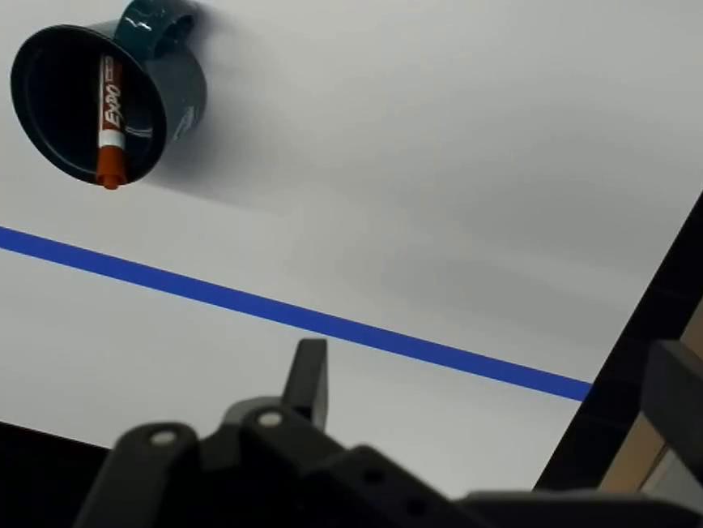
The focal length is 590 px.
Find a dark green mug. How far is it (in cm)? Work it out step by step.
Location: (143, 39)
Edges: (14, 106), (205, 81)
Size in pixels = √((205 − 14)² + (106 − 81)²) = 193 px
Actual size ≈ 12.9 cm
Depth = focal length × actual size ÷ size in pixels = 590 × 12.9 ÷ 193 = 39.4 cm
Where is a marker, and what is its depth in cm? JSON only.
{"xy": [111, 177], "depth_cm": 39.6}
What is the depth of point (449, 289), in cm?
53.3
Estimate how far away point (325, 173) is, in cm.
49.0
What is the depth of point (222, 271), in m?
0.548
